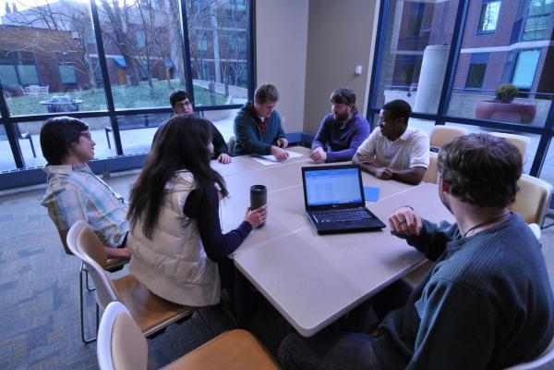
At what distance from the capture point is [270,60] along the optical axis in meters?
4.81

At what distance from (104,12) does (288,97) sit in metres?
2.87

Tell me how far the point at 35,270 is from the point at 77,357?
3.33 feet

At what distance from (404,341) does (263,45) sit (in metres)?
4.66

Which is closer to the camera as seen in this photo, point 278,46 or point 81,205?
point 81,205

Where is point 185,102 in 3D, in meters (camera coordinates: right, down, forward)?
(-0.80, -0.72, 2.56)

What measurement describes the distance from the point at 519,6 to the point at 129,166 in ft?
16.8

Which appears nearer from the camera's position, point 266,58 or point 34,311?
point 34,311

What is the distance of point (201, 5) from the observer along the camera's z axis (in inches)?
166

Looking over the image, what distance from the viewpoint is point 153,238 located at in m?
1.14

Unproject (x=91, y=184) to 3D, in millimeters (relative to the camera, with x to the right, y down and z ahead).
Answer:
(-938, -2, 1493)

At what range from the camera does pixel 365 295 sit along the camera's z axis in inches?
37.0

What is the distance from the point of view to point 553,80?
3006 mm

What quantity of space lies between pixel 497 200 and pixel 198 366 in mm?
1022

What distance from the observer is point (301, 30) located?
495cm

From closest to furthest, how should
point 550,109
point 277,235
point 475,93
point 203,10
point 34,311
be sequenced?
1. point 277,235
2. point 34,311
3. point 550,109
4. point 475,93
5. point 203,10

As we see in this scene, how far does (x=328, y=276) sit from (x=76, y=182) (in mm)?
1248

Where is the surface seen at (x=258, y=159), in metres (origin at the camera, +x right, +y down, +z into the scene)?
(-0.15, -0.21, 2.39)

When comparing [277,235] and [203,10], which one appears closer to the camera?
[277,235]

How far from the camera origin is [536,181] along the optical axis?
1565mm

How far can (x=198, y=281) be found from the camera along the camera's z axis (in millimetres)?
1200

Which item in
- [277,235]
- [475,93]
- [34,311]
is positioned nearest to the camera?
[277,235]

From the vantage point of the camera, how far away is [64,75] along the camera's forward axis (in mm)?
3697
